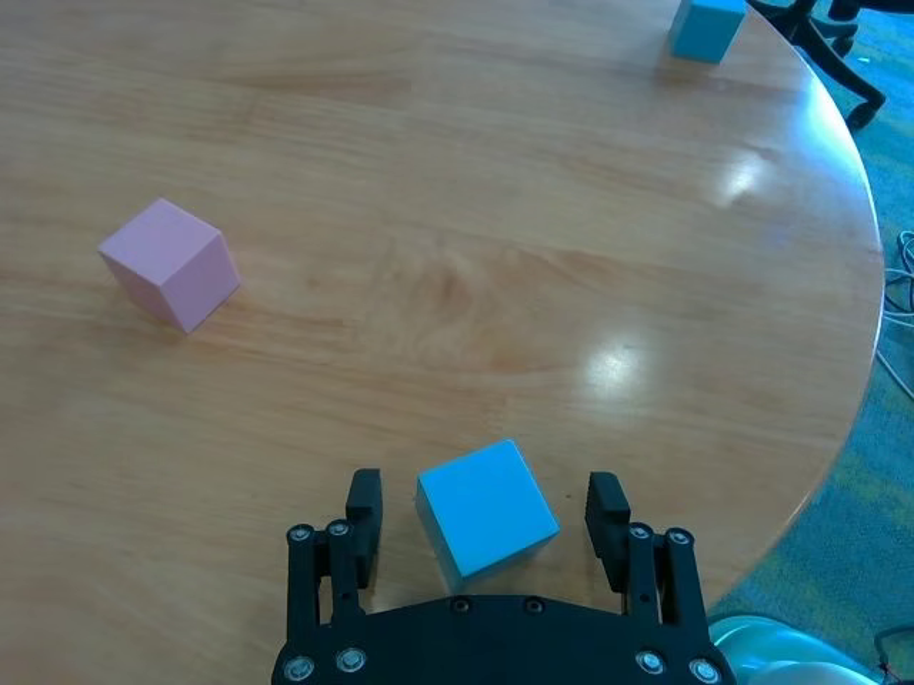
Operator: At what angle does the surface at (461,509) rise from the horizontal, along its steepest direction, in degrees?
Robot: 1
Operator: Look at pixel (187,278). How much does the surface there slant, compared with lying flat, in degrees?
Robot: 89
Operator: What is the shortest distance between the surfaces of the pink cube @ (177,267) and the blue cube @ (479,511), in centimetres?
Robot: 10.7
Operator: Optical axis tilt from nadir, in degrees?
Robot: 32
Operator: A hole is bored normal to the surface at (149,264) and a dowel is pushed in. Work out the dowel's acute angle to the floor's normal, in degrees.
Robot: 1
